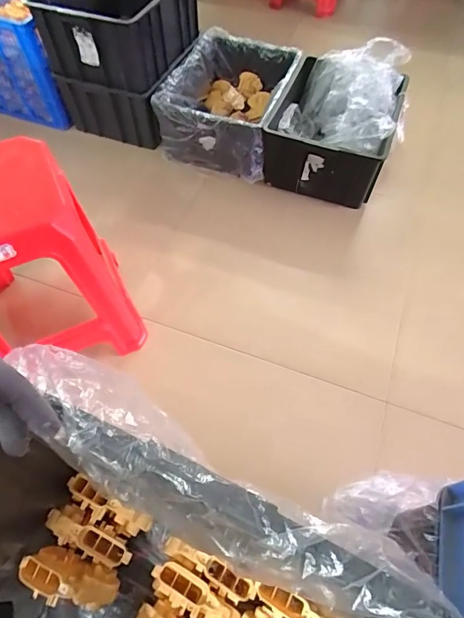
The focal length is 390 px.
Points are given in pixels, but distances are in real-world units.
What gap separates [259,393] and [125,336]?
473 millimetres

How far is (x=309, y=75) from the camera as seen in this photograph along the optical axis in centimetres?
133.7

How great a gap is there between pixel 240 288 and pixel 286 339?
0.704 ft

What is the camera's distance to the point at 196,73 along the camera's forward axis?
4.562 ft

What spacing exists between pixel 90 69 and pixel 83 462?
4.288 feet

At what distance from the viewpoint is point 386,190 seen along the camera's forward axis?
1.370m

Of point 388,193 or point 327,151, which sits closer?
point 327,151

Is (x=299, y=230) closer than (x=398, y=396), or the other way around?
(x=398, y=396)

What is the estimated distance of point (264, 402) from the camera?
125.5 cm

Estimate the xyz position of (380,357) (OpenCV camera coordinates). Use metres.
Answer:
(0.413, 0.135, 1.100)

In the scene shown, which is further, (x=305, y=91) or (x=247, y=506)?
(x=305, y=91)

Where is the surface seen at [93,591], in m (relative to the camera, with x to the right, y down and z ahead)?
(-0.143, 0.291, 0.406)

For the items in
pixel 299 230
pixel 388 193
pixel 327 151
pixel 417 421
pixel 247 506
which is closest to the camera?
pixel 247 506

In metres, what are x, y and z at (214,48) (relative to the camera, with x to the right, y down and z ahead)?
(-0.060, -0.902, 1.363)

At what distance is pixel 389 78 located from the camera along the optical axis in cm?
119.5

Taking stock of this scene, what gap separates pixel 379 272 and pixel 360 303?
12.0 centimetres

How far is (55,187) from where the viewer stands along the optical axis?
0.754m

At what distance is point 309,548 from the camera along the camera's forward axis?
282mm

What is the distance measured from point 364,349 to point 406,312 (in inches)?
7.36

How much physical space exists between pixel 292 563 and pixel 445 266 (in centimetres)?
119.7

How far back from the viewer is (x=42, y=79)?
4.474 feet

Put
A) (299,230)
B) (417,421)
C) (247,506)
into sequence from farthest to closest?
(299,230)
(417,421)
(247,506)

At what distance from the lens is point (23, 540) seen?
41.2 cm
